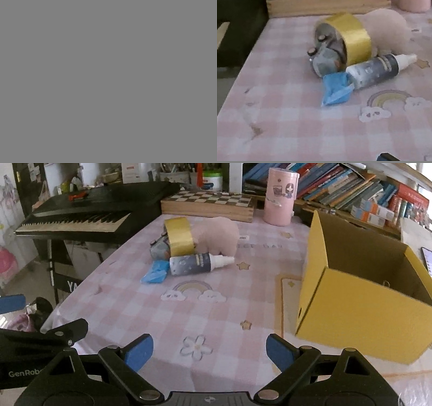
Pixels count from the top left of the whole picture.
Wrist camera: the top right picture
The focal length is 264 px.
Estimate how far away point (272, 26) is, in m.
0.569
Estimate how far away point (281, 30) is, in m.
0.539
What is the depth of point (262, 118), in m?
0.329
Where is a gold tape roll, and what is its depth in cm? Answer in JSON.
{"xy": [349, 36], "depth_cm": 33.8}
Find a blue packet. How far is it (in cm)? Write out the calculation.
Location: (335, 89)
Opposite edges: (323, 91), (353, 86)
Apparent span = sqrt((353 - 323)^2 + (91 - 86)^2) = 30 px
Actual span ≈ 3.8 cm
Depth = focal length * actual span / apparent span = 264 * 3.8 / 30 = 33.4 cm
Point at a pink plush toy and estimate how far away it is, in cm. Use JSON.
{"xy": [388, 26], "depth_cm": 37.1}
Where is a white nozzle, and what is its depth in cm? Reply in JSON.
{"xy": [379, 70], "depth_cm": 33.9}
